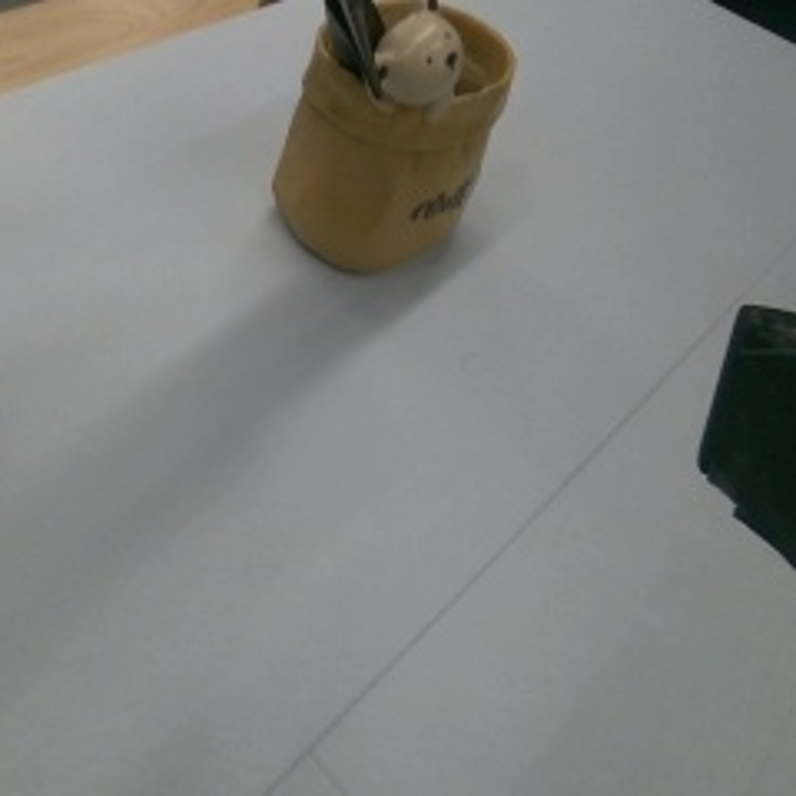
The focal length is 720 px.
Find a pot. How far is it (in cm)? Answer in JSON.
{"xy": [389, 157], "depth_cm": 25.2}
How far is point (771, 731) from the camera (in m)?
0.211
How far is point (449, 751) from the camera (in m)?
0.196
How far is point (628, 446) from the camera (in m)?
0.266
